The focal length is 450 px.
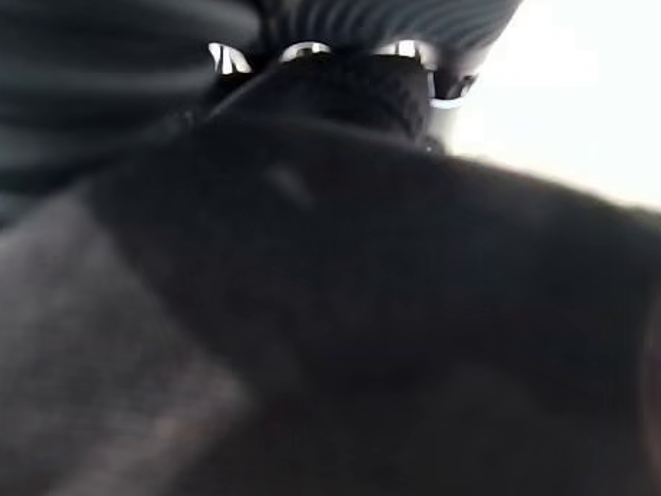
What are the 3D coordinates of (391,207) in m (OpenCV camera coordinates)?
(0.009, -0.006, 0.067)

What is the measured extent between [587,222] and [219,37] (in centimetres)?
6.4

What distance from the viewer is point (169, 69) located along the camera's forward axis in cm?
6.9

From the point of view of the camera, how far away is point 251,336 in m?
0.07

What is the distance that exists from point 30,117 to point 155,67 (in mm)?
19

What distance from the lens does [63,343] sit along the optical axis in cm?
6.4

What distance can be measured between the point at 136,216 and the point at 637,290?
2.75 inches

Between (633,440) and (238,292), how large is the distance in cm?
5.9

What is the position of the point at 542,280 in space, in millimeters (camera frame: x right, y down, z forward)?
(28, 4, 63)

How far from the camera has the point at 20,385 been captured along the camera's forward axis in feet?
0.22

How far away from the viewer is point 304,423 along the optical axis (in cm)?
5.5

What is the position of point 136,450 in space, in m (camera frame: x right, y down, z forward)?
(-0.028, 0.030, 0.064)

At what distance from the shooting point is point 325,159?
0.07 m

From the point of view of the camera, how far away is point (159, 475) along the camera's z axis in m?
0.06

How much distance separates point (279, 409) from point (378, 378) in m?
0.01

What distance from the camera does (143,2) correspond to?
6.4 centimetres

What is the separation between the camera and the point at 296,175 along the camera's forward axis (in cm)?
7.9

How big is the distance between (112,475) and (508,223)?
0.222 ft
